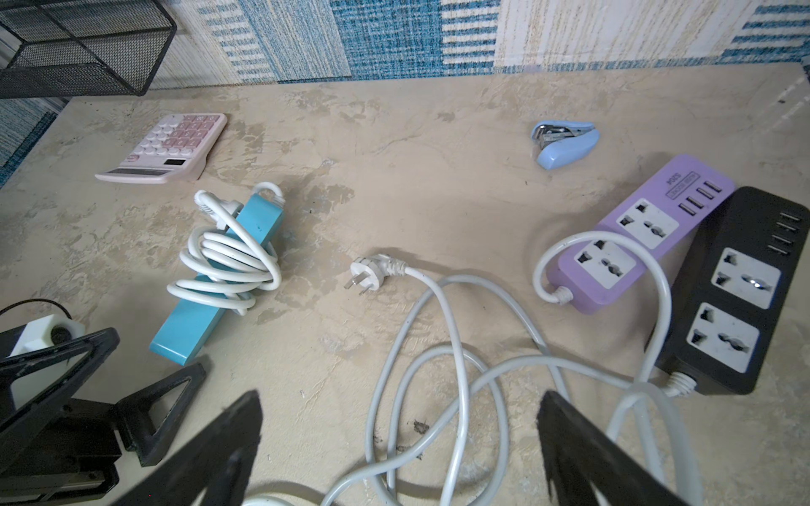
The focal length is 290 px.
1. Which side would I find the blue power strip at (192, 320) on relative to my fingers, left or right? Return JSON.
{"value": "left"}
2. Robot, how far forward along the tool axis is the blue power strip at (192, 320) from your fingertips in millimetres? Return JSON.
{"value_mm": 141}
